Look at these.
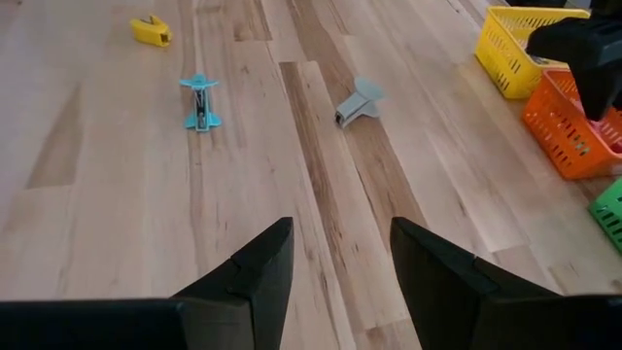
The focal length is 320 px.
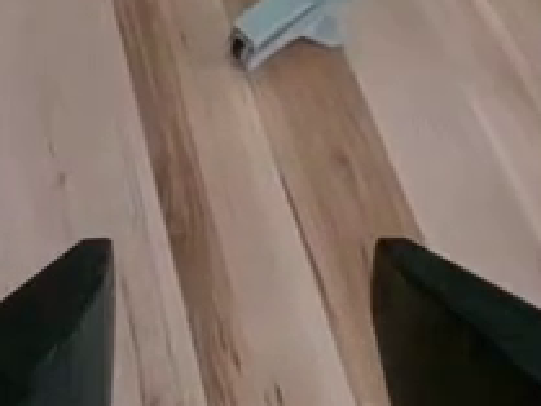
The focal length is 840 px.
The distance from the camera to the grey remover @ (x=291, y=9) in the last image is 30.7 centimeters.
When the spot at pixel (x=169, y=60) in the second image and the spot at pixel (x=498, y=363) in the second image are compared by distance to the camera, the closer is the spot at pixel (x=498, y=363) in the second image.
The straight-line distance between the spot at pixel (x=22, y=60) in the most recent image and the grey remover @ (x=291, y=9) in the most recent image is 10.0 centimeters.
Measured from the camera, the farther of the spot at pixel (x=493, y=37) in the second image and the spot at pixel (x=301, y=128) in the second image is the spot at pixel (x=493, y=37) in the second image.
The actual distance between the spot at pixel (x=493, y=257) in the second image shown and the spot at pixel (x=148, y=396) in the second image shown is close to 13.0 centimeters.
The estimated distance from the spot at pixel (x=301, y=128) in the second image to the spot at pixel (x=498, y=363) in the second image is 23.5 centimeters.
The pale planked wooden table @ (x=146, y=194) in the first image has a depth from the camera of 24.3 centimeters.
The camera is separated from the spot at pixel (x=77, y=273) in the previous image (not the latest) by 20.6 centimeters.
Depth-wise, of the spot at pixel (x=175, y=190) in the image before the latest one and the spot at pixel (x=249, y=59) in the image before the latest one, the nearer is the spot at pixel (x=175, y=190) in the image before the latest one.
